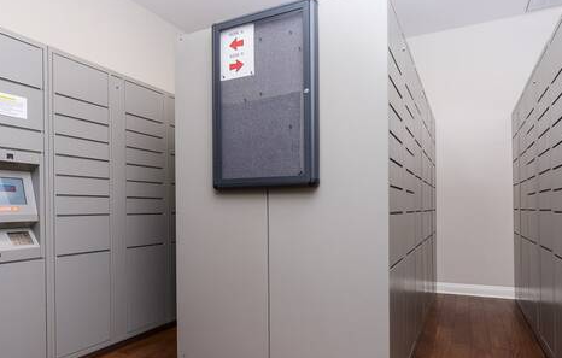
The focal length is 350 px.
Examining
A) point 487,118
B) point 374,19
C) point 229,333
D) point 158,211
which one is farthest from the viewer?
point 487,118

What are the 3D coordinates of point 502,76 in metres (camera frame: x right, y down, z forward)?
(2.42, -1.11, 3.76)

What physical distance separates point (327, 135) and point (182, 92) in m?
0.94

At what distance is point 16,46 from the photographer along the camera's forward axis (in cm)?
213

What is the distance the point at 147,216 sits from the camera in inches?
112

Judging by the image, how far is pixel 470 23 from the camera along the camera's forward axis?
3.84m

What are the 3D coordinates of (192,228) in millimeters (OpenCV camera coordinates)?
(-504, 291, 2054)

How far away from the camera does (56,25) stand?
2.90 m

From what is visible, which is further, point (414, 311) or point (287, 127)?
point (414, 311)

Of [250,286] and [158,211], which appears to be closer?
[250,286]

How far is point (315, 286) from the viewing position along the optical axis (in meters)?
1.67

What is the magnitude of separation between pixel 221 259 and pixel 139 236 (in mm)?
1106

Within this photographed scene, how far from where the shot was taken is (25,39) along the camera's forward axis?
7.13 feet

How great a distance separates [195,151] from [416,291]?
1.73m

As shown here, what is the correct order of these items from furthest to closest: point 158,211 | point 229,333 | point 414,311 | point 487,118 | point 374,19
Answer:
point 487,118, point 158,211, point 414,311, point 229,333, point 374,19

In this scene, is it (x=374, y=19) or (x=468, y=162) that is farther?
(x=468, y=162)

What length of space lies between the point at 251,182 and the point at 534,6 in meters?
3.56

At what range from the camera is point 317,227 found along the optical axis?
169cm

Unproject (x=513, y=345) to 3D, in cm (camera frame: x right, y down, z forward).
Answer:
(167, 120, 233)

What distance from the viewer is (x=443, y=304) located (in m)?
3.43

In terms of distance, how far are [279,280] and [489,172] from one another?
3.10m

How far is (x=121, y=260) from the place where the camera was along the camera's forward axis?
102 inches

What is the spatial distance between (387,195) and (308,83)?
646mm
